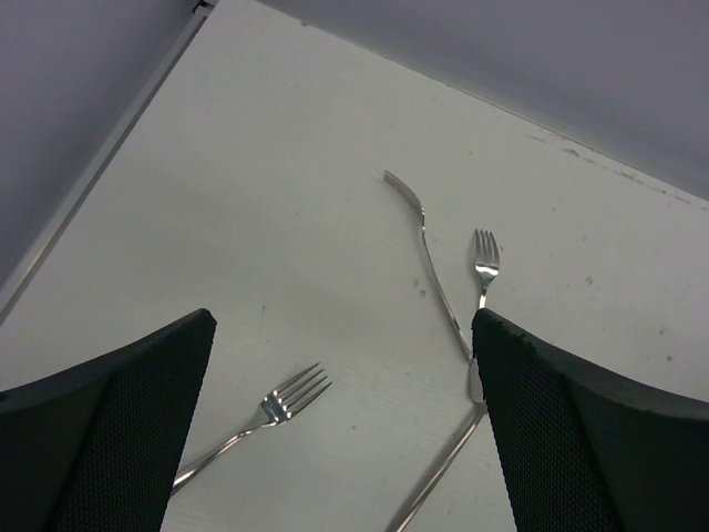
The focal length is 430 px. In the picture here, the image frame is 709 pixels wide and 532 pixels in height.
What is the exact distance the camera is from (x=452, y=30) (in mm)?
466

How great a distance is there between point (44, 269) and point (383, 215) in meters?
0.29

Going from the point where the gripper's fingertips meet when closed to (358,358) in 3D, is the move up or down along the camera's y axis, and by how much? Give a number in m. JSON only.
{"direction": "down", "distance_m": 0.051}

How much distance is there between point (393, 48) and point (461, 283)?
287 millimetres

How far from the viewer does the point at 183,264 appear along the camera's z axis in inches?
14.38

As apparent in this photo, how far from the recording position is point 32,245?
0.35m

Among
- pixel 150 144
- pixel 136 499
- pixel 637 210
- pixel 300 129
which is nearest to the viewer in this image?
pixel 136 499

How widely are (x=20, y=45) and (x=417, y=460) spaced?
43.3 cm

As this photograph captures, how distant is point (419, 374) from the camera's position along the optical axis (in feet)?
1.23

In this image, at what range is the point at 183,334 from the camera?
0.13 m

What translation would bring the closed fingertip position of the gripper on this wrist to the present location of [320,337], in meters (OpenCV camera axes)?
(-0.026, 0.033, 0.220)

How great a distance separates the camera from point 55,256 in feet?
1.14

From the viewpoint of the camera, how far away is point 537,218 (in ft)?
1.47

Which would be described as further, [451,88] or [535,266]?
[451,88]

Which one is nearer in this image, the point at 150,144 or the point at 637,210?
the point at 150,144

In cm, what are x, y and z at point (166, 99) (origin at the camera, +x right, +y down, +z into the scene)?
(-18.7, -16.3, 41.1)

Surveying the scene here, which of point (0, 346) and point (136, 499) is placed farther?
point (0, 346)

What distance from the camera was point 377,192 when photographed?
0.42 metres

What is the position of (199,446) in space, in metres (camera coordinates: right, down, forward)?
(-0.122, 0.134, 0.325)

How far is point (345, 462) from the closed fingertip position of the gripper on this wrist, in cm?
23.2

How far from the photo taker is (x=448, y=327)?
0.39 metres

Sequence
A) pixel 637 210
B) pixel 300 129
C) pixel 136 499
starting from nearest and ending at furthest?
pixel 136 499, pixel 300 129, pixel 637 210

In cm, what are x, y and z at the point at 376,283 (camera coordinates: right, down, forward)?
(1.3, 1.2, 39.2)

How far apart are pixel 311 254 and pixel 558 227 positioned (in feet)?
0.85

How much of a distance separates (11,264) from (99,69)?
0.19 m

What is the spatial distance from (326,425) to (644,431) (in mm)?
311

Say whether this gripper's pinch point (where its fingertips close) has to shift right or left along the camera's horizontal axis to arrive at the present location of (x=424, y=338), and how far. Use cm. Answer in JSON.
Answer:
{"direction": "right", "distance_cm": 6.5}
